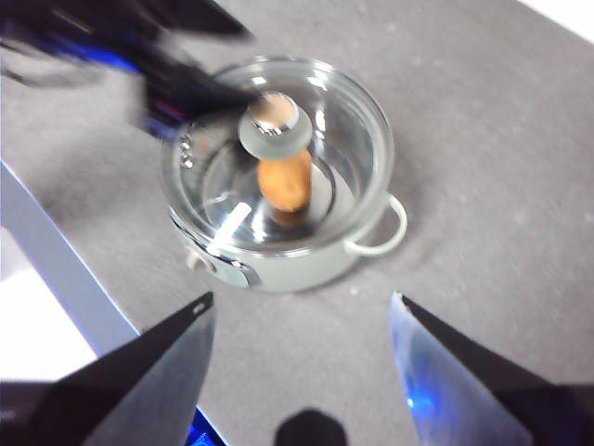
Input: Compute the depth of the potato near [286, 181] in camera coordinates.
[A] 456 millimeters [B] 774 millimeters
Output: A
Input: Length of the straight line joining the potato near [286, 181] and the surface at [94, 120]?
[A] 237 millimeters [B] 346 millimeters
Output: B
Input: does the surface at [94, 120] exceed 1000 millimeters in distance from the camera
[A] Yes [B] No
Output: B
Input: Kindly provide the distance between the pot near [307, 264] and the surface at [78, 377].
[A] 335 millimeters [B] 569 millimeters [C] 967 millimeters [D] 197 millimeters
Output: A
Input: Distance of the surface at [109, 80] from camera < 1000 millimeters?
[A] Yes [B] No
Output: A
